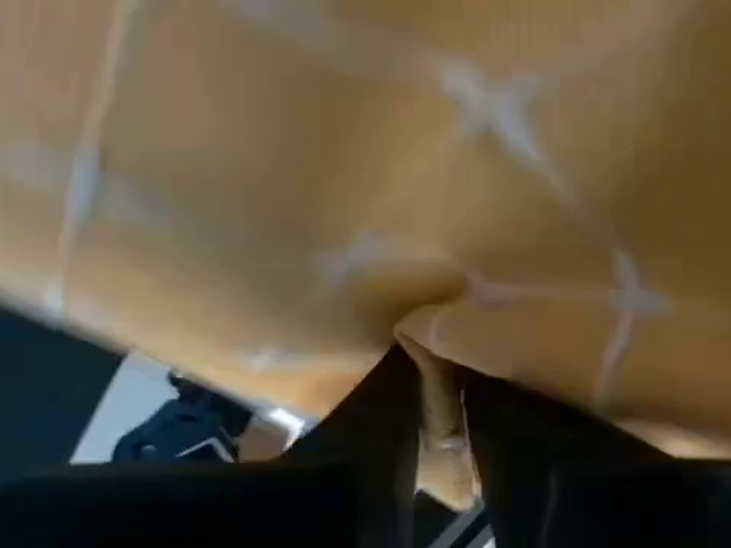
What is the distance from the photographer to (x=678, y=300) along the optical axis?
83mm

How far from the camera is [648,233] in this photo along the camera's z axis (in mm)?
82

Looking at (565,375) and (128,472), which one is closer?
(128,472)

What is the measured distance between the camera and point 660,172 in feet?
0.26

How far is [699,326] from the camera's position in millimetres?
82

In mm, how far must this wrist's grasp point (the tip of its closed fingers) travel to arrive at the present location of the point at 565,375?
33

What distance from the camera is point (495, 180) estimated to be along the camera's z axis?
8.6cm

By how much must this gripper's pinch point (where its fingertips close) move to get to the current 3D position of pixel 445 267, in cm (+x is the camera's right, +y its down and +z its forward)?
(-0.3, -2.0, -1.5)

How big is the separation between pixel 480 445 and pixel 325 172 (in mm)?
60

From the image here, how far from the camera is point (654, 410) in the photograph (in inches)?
2.99

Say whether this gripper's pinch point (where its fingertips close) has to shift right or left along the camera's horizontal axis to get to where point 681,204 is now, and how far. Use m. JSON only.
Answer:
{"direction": "right", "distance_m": 0.035}

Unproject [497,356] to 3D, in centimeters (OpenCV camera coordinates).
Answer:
(2.3, 1.4, 8.4)

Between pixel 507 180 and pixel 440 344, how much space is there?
0.03 meters

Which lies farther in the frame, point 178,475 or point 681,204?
point 681,204

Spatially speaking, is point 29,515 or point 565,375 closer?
point 29,515

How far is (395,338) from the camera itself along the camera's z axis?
0.332 feet

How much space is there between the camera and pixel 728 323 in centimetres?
8.1

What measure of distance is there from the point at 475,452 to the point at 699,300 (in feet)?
0.16

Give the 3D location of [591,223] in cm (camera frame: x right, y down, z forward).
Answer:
(4.0, -0.9, 8.4)

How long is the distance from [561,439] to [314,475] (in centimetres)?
4.0

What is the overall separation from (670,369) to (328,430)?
0.06 meters

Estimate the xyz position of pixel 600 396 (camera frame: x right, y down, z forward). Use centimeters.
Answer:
(3.8, 2.0, 7.7)

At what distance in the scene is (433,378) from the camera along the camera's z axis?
91 mm

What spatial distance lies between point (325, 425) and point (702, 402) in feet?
0.20
